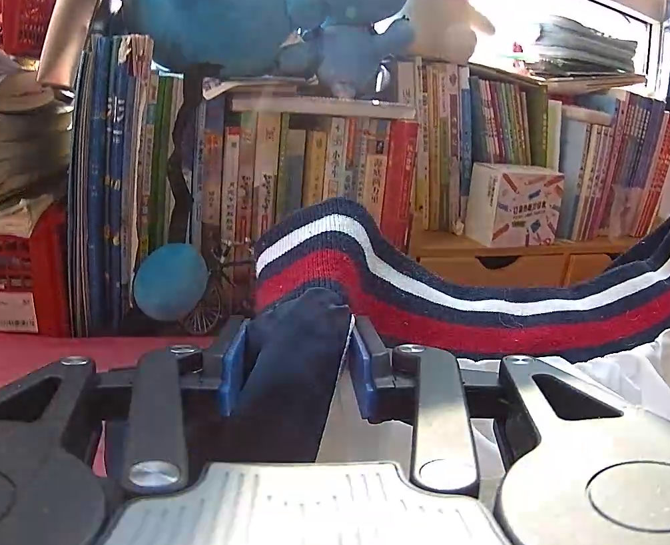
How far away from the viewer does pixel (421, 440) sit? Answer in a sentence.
I'd estimate 7 cm.
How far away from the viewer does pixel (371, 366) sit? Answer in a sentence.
I'd estimate 11 cm.
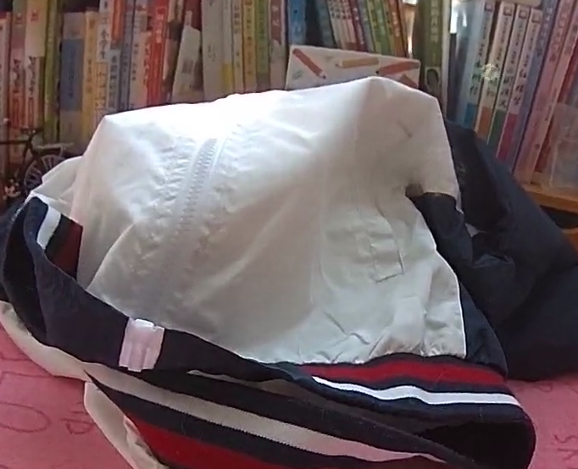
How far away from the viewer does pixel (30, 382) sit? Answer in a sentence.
I'd estimate 34 cm.
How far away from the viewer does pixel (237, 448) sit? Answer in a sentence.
I'd estimate 24 cm.
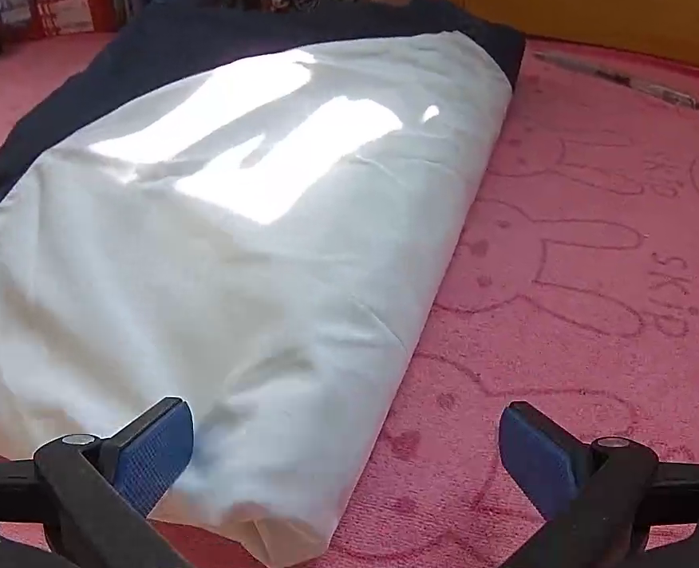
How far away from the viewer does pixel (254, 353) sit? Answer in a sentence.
I'd estimate 16 cm.
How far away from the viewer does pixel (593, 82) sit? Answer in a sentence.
I'd estimate 38 cm.
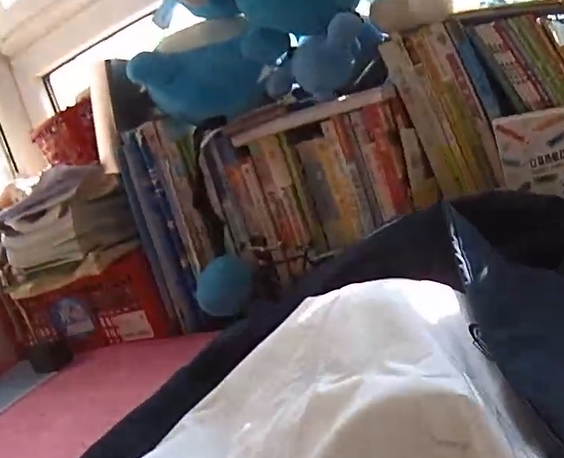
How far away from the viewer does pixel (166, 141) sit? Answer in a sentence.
I'd estimate 72 cm.
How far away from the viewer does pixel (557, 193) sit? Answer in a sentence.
I'd estimate 54 cm.
